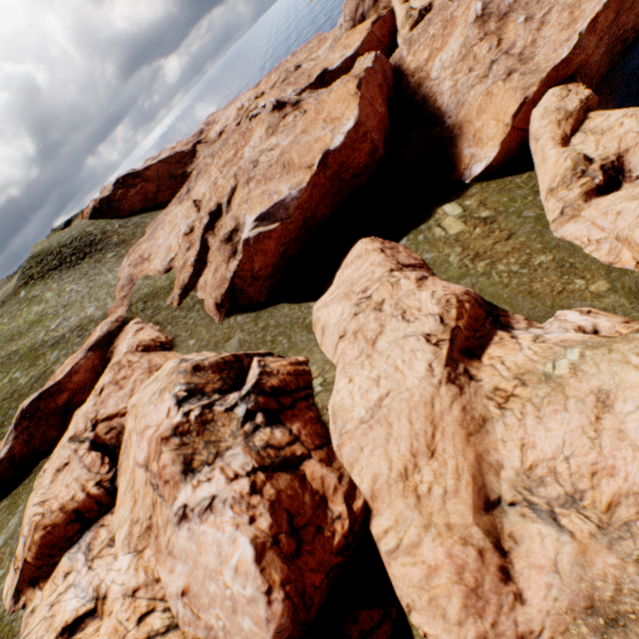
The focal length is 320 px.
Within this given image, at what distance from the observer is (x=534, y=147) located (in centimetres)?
2531

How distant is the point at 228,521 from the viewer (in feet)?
41.2

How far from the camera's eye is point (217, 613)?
1280 centimetres

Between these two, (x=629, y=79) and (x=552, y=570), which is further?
(x=629, y=79)

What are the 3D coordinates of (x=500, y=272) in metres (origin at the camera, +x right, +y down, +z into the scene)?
(12.36, -3.24, 21.80)

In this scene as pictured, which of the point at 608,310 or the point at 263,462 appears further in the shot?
the point at 608,310

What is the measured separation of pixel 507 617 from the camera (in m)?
10.9

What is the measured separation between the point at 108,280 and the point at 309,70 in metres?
52.0

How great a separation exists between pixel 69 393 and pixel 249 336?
16.6 metres

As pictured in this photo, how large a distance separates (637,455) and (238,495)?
14277mm

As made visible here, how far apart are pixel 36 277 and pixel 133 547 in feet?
175

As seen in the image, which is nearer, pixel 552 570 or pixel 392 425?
pixel 552 570

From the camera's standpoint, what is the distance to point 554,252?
70.0 ft

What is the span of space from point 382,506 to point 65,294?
51336 millimetres

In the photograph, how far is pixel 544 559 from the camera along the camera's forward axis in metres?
11.1

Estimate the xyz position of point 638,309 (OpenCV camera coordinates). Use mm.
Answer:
(16833, -553, 16859)

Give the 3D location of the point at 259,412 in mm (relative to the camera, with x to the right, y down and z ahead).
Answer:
(-3055, 4721, 16156)

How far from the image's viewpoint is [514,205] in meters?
25.9

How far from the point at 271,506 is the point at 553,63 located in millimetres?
37446

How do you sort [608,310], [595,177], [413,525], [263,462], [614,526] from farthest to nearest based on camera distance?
1. [595,177]
2. [608,310]
3. [263,462]
4. [413,525]
5. [614,526]

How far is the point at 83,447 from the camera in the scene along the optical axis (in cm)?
2105

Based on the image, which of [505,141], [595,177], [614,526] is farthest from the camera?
[505,141]

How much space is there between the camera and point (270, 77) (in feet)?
215
